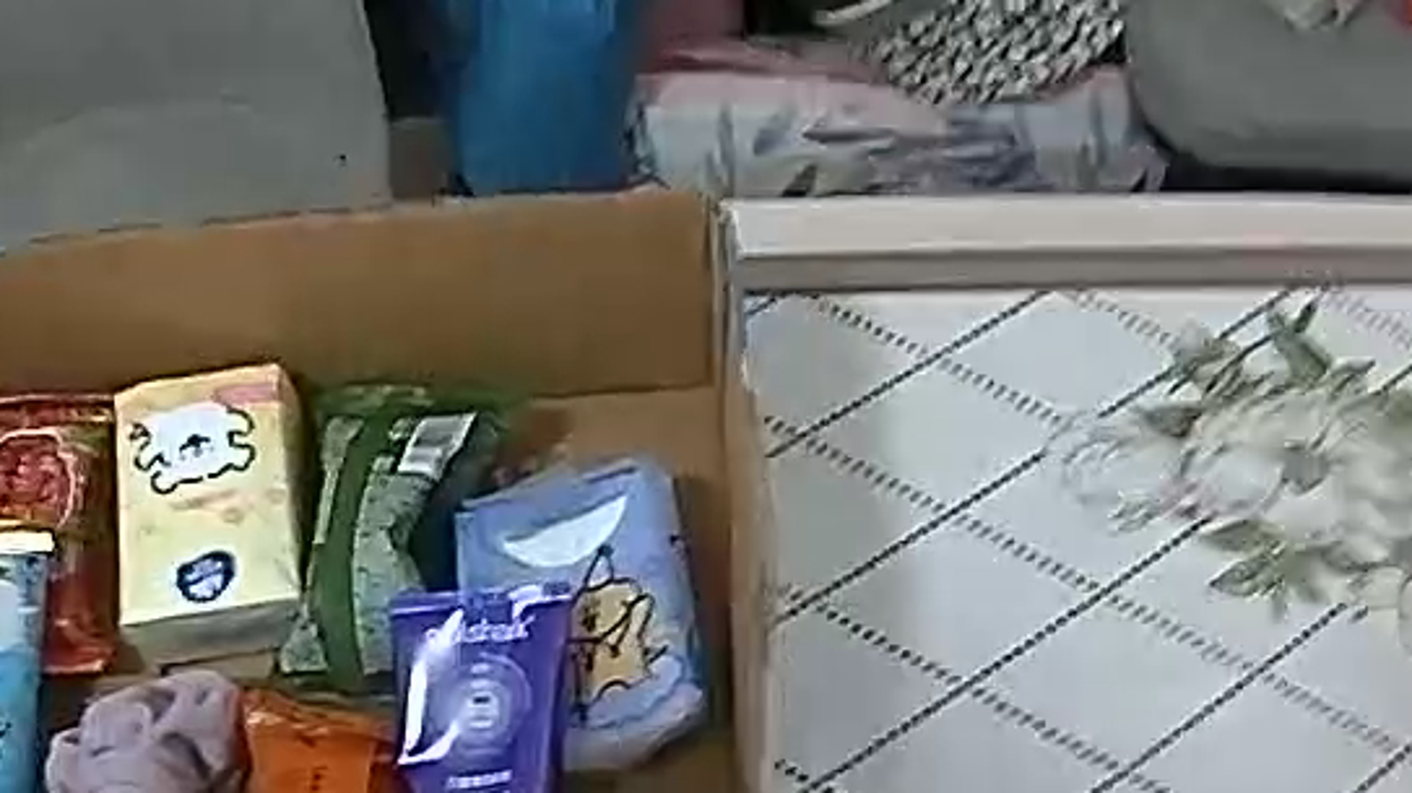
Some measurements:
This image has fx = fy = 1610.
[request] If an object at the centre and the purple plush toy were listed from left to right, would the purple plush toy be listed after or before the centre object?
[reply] before
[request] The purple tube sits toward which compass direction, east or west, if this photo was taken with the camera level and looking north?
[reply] west
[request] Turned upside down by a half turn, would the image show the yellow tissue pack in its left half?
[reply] no
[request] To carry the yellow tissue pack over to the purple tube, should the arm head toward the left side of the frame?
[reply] no
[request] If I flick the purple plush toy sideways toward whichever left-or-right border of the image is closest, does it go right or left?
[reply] left
